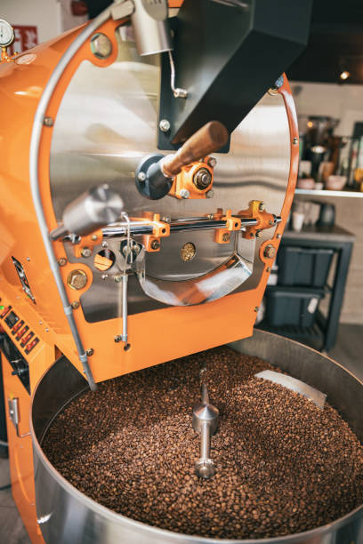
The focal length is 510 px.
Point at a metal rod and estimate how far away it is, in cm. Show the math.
Position in the image: (173, 227)
Opposite edges: (102, 230), (278, 218)
Size in the image = sqrt((278 - 102)^2 + (230 - 218)^2) = 176 px
True size ≈ 34.6 cm
Distance = focal length * true size / size in the image = 510 * 34.6 / 176 = 100.3 cm
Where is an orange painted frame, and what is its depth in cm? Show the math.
Position in the image: (162, 322)
Opposite edges: (106, 23), (175, 356)
Size in the image = sqrt((175 - 106)^2 + (356 - 23)^2) = 340 px
True size ≈ 76.4 cm
Distance = focal length * true size / size in the image = 510 * 76.4 / 340 = 114.6 cm
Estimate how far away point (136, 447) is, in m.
1.153
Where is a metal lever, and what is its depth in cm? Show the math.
Position in the image: (205, 431)
Opposite edges: (205, 384), (205, 477)
Size in the image = 477 - 384 = 93 px
True size ≈ 20.6 cm
Distance = focal length * true size / size in the image = 510 * 20.6 / 93 = 113.0 cm
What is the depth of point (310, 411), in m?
1.276
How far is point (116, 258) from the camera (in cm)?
101.1
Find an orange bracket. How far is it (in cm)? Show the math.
Position in the image: (194, 180)
Opposite edges: (173, 196), (213, 160)
Size in the image = sqrt((213 - 173)^2 + (196 - 160)^2) = 54 px
True size ≈ 10.5 cm
Distance = focal length * true size / size in the image = 510 * 10.5 / 54 = 99.2 cm
